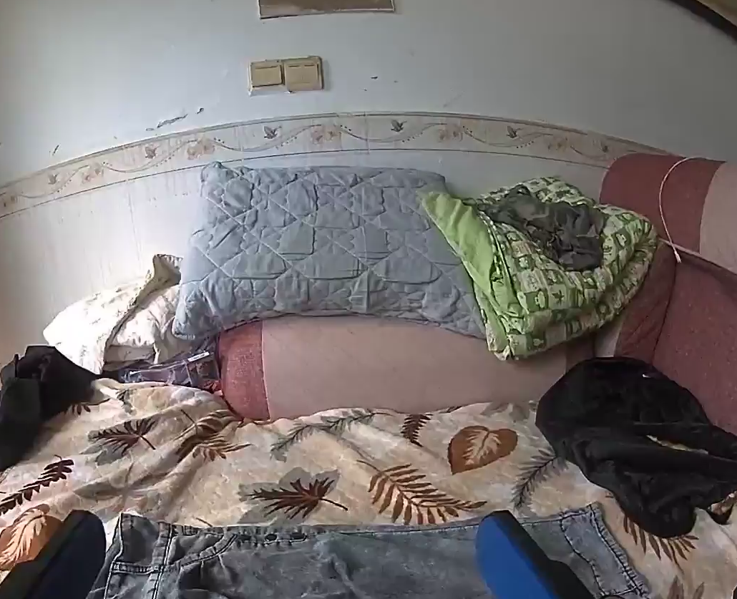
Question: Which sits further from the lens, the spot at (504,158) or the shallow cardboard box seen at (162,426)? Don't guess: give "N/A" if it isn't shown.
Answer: N/A

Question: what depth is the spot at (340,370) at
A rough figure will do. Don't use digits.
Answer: Eighty-three centimetres.

